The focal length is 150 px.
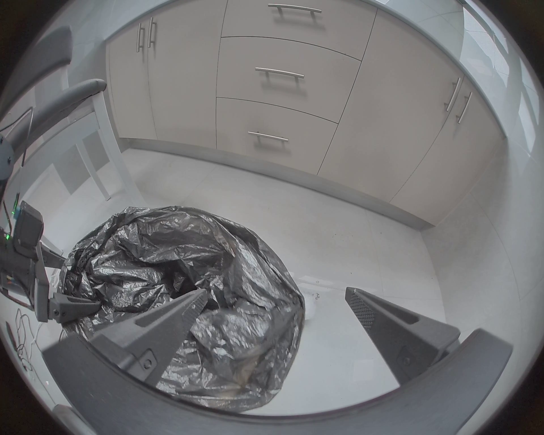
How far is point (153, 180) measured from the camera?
55.7 centimetres

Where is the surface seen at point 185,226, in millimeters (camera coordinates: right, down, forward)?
(-92, 9, 141)

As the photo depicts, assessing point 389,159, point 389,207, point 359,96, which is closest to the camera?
point 359,96

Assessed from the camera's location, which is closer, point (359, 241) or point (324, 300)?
point (324, 300)

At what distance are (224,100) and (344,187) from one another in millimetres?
628

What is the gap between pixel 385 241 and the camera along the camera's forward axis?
57.8 cm

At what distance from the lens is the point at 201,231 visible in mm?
143

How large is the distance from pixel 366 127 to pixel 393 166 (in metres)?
0.200

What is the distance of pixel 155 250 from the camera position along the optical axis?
13.6cm

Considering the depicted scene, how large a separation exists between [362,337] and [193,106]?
1001mm

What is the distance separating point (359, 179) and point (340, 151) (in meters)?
0.148

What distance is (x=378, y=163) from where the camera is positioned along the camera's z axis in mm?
475

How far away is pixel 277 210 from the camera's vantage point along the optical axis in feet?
1.876

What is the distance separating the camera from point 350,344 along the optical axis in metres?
0.297

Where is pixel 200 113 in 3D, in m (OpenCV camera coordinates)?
(-0.291, -0.421, 0.481)

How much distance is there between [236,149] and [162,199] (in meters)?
0.369

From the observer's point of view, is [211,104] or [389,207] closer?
[211,104]

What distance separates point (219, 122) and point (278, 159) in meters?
0.286

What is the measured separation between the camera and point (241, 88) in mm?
395

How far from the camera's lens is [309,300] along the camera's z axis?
0.320m

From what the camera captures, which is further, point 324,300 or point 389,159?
point 389,159

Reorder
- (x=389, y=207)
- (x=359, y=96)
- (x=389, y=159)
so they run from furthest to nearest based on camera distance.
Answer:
(x=389, y=207) > (x=389, y=159) > (x=359, y=96)

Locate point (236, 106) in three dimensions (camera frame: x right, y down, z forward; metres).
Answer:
(-0.130, -0.403, 0.447)
